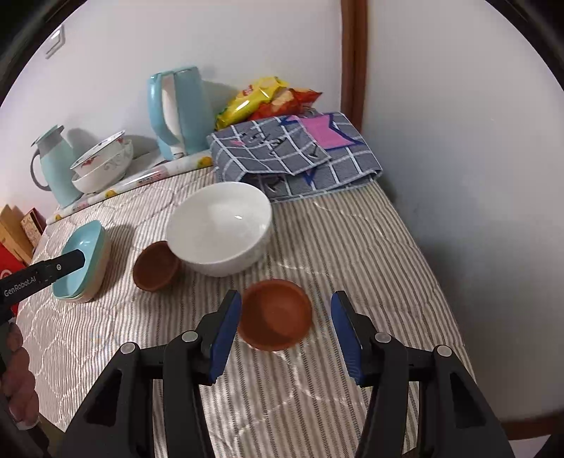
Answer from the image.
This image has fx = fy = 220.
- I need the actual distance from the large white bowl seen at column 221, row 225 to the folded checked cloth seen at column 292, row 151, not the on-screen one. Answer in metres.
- 0.178 m
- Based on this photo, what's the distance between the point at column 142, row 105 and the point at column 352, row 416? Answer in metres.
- 0.736 m
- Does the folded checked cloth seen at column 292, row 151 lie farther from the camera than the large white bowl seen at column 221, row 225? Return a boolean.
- true
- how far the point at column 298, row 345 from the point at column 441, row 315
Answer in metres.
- 0.175 m
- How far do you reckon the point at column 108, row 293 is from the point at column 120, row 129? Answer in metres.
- 0.483 m
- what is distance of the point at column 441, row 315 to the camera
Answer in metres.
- 0.200 m
